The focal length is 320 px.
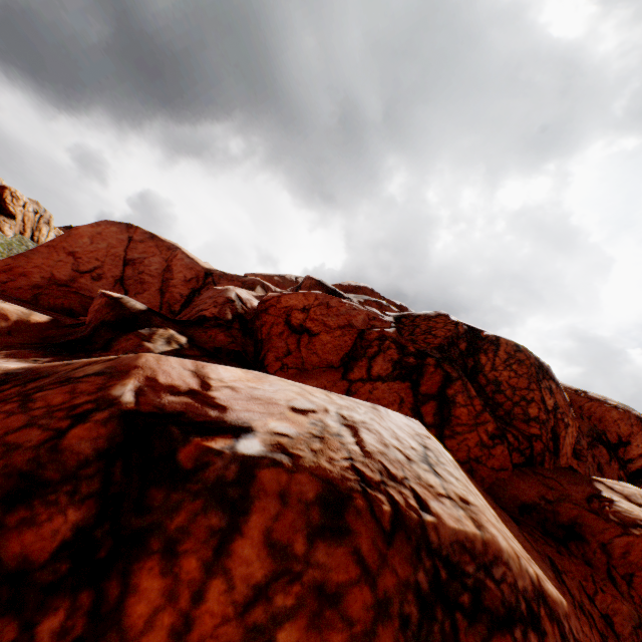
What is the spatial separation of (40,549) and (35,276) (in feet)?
91.0

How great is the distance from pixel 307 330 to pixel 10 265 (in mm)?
23458

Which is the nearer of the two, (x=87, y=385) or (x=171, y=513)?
(x=171, y=513)

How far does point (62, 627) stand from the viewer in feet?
9.96

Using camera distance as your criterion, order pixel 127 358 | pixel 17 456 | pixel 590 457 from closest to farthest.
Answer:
pixel 17 456 < pixel 127 358 < pixel 590 457

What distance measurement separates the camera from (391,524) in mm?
3768

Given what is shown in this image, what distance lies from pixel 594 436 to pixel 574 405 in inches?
102

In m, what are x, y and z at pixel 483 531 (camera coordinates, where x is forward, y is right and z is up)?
(4.70, 2.37, -3.08)

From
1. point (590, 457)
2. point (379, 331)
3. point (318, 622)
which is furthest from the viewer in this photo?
point (590, 457)

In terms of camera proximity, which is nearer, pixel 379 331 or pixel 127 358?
pixel 127 358

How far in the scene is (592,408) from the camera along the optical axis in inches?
891

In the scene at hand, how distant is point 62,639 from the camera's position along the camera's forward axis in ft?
9.91

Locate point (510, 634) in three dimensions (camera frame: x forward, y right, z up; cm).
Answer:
(404, 238, -394)

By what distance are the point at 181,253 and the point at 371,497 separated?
26118 millimetres

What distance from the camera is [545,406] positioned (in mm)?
14812

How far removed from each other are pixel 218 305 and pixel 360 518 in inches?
636

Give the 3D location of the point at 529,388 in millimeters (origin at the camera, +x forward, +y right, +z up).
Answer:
(14891, 9656, -3141)

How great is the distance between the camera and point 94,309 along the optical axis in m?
15.8

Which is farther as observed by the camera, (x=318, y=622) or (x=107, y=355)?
(x=107, y=355)

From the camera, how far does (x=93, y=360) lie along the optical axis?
5625mm

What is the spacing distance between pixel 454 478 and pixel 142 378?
5.68m

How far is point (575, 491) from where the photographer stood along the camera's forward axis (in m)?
12.2

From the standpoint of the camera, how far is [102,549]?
336 cm
